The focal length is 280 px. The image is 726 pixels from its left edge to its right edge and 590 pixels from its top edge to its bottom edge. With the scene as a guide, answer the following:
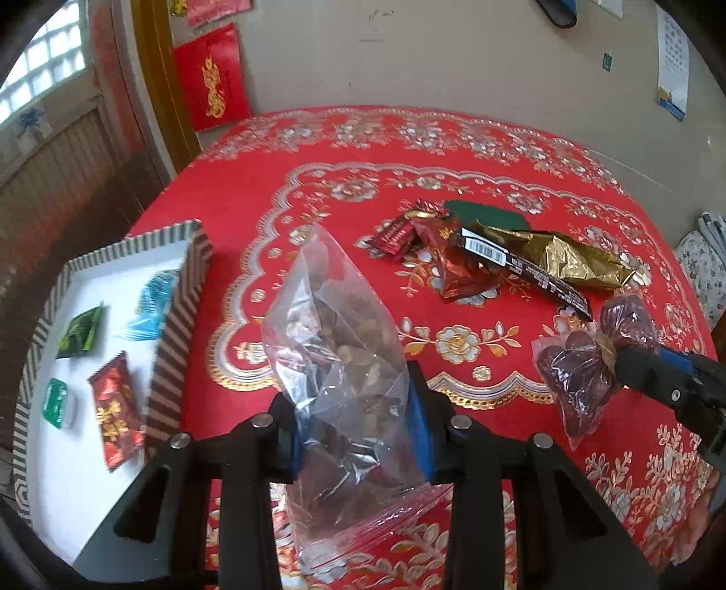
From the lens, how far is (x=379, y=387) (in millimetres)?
92

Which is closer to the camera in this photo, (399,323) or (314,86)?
(399,323)

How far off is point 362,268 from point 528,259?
0.450 feet

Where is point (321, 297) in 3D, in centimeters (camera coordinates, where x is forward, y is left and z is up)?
(9.9, 1.4, 0.1)

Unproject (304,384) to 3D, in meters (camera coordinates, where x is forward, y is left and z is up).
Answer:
(0.087, 0.018, -0.027)

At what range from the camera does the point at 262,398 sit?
0.155m

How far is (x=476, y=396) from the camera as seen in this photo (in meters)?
0.153

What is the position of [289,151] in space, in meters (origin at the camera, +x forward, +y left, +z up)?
(0.353, 0.102, 0.214)

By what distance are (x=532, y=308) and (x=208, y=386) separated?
241 millimetres

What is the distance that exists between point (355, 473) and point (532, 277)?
0.179 meters

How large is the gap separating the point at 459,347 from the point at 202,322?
18.6 centimetres

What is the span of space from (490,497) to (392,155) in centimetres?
37.1

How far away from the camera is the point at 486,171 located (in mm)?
313

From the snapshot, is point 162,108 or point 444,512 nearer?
point 444,512

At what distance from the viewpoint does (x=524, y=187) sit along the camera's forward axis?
0.295 metres

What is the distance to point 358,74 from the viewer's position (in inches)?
17.38

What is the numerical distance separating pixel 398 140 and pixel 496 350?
1.106 feet

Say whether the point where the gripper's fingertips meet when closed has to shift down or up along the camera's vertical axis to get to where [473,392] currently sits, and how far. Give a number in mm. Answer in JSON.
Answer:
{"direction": "down", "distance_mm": 22}

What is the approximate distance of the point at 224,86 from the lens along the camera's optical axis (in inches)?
17.22

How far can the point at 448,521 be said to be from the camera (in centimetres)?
11.0

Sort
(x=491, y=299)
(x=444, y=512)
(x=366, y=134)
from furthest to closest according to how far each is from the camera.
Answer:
1. (x=366, y=134)
2. (x=491, y=299)
3. (x=444, y=512)

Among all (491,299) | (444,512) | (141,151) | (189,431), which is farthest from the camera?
(141,151)

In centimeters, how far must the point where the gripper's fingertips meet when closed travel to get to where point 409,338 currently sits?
5.8

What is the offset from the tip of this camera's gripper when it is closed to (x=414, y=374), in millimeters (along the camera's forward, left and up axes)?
(-27, -21, 6)

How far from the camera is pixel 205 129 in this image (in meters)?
0.529

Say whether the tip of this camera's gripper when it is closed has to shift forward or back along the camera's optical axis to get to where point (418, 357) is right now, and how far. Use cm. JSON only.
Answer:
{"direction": "forward", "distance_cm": 3.9}

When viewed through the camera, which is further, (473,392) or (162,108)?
(162,108)
